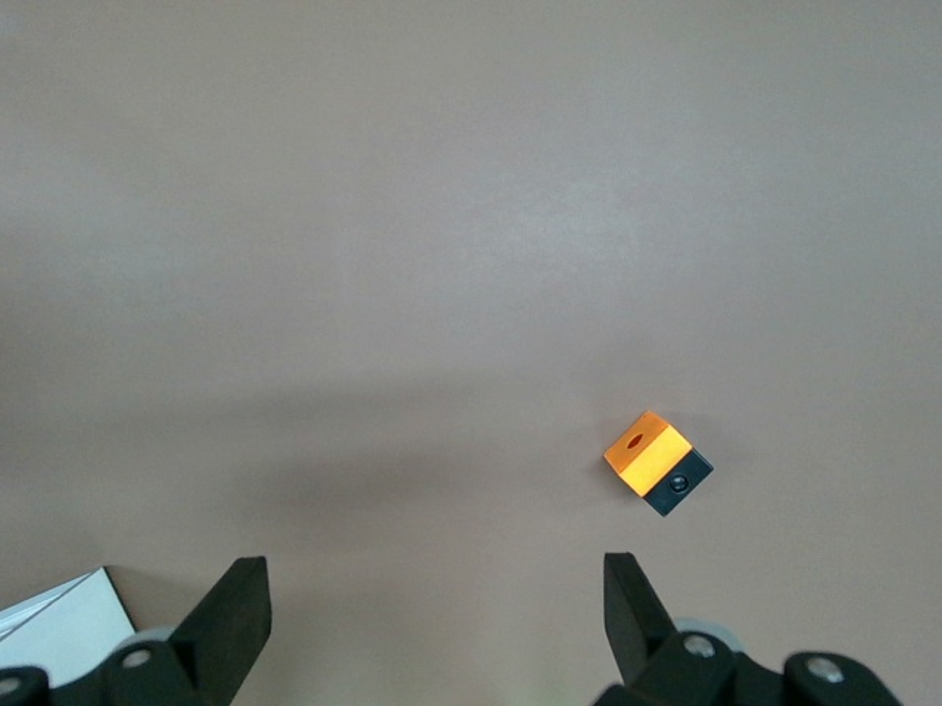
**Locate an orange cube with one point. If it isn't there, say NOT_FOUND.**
<658, 462>

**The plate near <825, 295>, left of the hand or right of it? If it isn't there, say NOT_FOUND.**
NOT_FOUND

